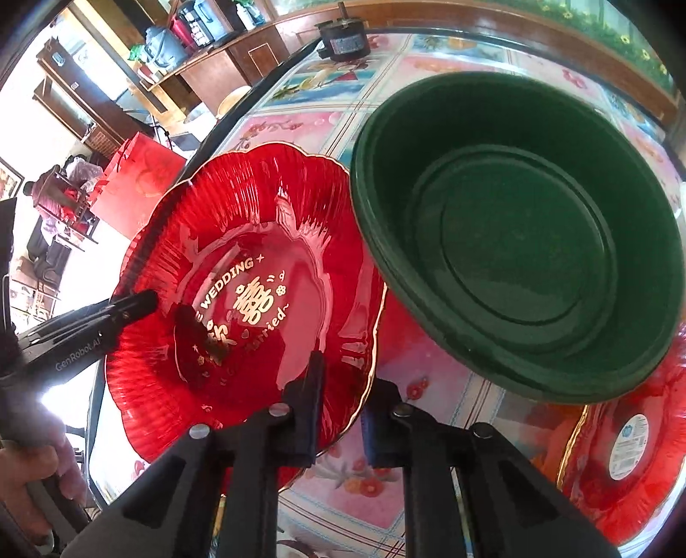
green bowl (x, y) ... (514, 232)
